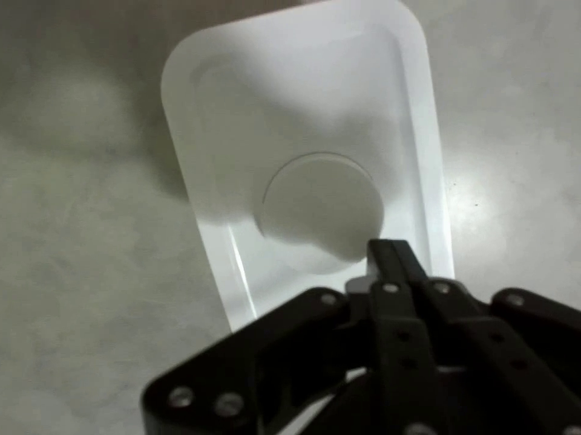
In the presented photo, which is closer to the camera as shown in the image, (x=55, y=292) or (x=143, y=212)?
(x=143, y=212)

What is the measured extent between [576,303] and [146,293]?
37.7 centimetres

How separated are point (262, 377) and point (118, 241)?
0.309 m

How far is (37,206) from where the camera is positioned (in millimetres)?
365

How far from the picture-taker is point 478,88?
12.86 inches

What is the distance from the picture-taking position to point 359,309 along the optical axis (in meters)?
0.125

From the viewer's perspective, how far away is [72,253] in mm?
378

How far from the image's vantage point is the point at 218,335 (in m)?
0.400

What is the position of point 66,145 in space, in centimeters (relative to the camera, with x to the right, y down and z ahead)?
(-17.0, -5.5, 34.9)

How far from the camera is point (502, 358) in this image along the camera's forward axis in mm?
88

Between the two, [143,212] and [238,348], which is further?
[143,212]

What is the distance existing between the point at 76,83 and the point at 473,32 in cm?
29.0

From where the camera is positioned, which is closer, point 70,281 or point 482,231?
point 482,231

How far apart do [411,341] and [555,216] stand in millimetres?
327

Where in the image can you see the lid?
[312, 199]

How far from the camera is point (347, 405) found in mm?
86

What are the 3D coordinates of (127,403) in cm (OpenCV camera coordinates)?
(-15.3, 17.6, 42.5)

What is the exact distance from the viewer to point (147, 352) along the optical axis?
0.407 meters
